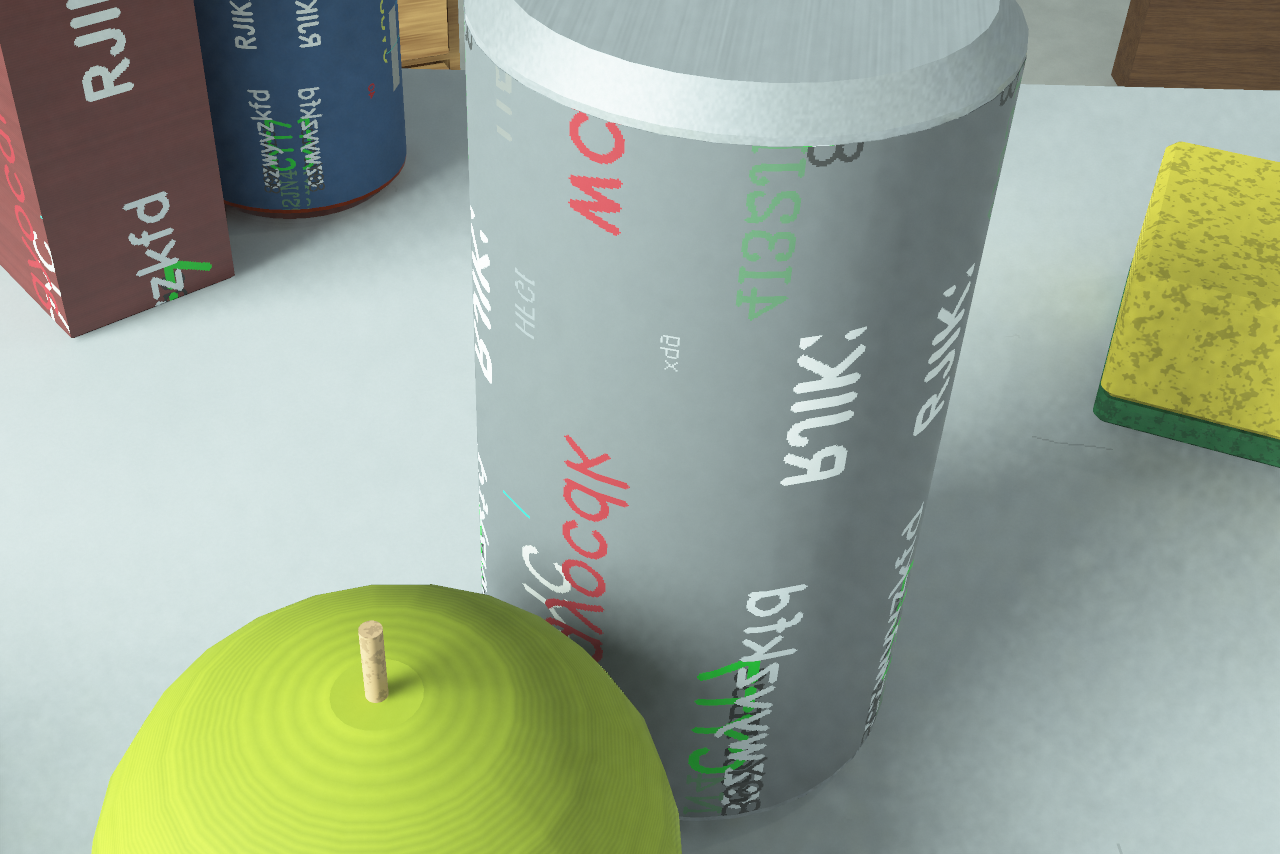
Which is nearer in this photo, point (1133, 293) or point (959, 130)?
point (959, 130)

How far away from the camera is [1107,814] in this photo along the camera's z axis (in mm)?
233

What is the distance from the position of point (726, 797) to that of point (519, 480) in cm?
6.0

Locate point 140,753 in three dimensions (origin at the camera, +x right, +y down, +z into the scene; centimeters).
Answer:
(-5.6, 3.6, 16.8)

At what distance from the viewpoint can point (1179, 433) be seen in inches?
11.93

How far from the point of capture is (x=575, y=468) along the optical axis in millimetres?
187

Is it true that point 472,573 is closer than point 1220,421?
Yes

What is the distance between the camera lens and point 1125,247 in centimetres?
36.2

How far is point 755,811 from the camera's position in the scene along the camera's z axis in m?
0.23

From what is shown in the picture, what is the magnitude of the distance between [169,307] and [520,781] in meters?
0.20

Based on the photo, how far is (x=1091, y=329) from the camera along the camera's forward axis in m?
0.34

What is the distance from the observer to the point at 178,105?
0.30 metres

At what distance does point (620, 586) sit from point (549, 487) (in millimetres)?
16

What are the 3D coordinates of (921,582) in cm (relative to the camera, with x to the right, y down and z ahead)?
(5.1, 2.8, 27.1)

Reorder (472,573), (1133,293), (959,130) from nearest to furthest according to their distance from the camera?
(959,130)
(472,573)
(1133,293)

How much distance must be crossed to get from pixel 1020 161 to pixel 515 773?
27.9cm

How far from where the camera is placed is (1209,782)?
23.9 centimetres

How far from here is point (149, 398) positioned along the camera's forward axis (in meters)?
0.30

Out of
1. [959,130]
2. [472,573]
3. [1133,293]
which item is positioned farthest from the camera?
[1133,293]

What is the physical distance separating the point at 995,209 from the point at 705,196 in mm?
233

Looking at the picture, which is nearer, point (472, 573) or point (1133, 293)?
point (472, 573)

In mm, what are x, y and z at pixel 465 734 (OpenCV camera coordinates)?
(-19, 33, 160)

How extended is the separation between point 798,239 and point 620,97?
24 mm
